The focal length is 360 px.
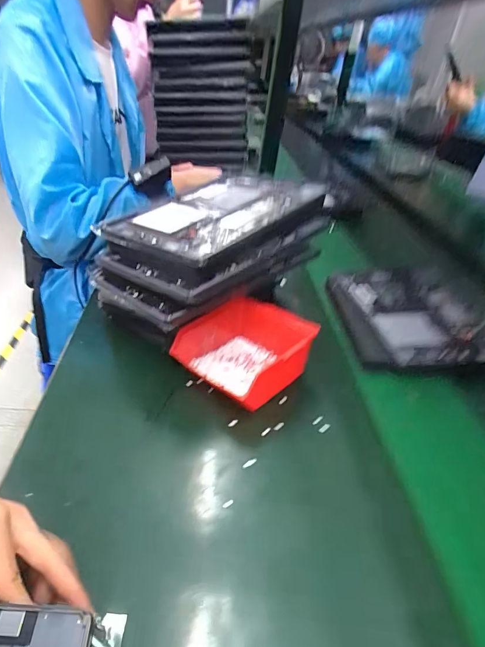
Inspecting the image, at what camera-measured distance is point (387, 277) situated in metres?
0.71

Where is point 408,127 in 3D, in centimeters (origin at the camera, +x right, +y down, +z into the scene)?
(75.2, -87.4, 222.1)

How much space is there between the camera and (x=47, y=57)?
2.066 feet

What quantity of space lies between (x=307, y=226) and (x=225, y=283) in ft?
0.52

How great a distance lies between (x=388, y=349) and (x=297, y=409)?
17.5 centimetres

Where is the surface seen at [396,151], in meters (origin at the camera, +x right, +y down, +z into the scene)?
(0.669, -0.734, 2.106)

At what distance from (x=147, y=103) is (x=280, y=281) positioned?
815 mm

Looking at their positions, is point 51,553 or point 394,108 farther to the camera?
point 394,108

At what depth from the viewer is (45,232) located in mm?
619

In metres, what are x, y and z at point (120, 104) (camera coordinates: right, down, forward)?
(-0.268, -0.434, 0.850)

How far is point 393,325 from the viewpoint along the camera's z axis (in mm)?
577

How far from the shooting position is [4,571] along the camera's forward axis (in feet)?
0.62

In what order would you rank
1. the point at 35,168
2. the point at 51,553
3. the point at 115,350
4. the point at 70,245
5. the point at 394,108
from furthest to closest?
the point at 394,108 → the point at 70,245 → the point at 35,168 → the point at 115,350 → the point at 51,553

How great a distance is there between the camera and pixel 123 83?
0.84m

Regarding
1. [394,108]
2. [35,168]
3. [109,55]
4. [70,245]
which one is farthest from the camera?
[394,108]

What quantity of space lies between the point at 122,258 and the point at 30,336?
1.52 metres

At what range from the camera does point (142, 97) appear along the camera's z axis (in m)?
1.16

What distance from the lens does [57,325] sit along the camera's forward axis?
2.662 feet

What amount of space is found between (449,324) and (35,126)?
2.270ft

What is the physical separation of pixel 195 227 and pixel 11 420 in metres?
1.20

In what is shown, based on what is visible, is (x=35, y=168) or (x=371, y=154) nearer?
(x=35, y=168)

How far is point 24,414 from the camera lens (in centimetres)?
123.0

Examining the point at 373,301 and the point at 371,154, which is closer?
the point at 373,301
